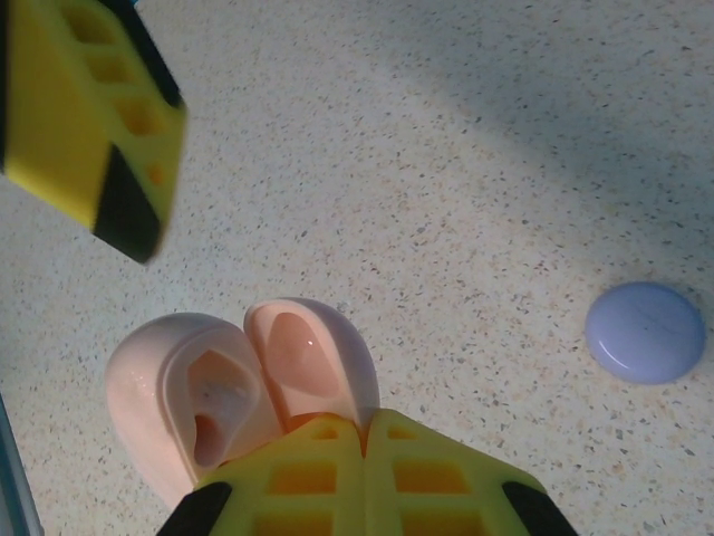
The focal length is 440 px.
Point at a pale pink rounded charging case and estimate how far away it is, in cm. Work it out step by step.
Pixel: (202, 391)
Opposite edges: (117, 433), (359, 334)
Span in the image = sqrt((359 - 117)**2 + (433 - 334)**2) = 261 px
True span ~ 5.2 cm
Depth = focal length * true span / span in the image = 440 * 5.2 / 261 = 8.8 cm
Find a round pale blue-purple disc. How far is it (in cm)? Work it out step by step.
Pixel: (645, 332)
Opposite edges: (645, 283), (645, 383)
Span in the image = 383 - 283 = 100 px
True span ~ 4.8 cm
Depth = focal length * true span / span in the image = 440 * 4.8 / 100 = 21.1 cm
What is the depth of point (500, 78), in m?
0.292
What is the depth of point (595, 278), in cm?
23.5
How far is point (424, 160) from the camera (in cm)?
29.5
